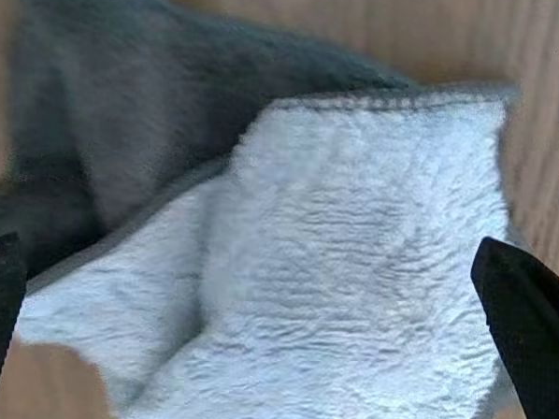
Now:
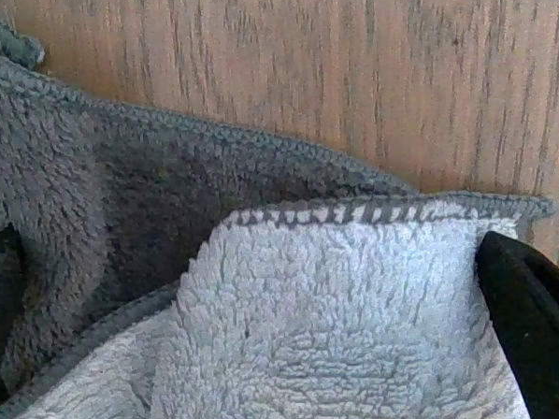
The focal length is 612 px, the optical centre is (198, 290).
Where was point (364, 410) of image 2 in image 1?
[361, 248]
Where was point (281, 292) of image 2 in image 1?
[306, 160]
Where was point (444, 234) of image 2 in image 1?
[431, 120]
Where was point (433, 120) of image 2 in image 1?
[435, 29]
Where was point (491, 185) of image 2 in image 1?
[478, 82]
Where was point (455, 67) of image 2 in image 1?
out of view
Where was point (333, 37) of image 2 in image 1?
out of view
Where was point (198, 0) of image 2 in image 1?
out of view
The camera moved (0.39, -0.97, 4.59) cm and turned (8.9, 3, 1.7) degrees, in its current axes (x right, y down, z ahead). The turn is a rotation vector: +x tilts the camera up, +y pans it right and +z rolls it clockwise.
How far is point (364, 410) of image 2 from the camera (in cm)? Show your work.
Same point in image 1: (361, 248)
Lens distortion: small
Corrected for the turn = (361, 248) rotated by (-8.9, -3, -1.7) degrees = (327, 339)
Shift in y = 339 - 410 = -71 px
Pixels from centre = 339 - 290 = 49 px
Depth = (focal length × move down - pixels from centre × move ahead) / shift = (612 × (-0.97) - 49 × 4.59) / (-71) = (-593.64 - 224.91) / (-71) = -818.55 / (-71) = 11.5 cm
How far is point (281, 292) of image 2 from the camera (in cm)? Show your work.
Same point in image 1: (306, 160)
Lens distortion: small
Corrected for the turn = (306, 160) rotated by (-8.9, -3, -1.7) degrees = (269, 255)
Shift in y = 255 - 292 = -37 px
Pixels from centre = 255 - 290 = -35 px
Depth = (focal length × move down - pixels from centre × move ahead) / shift = (612 × (-0.97) - (-35) × 4.59) / (-37) = (-593.64 - (-160.65)) / (-37) = -432.99 / (-37) = 11.7 cm
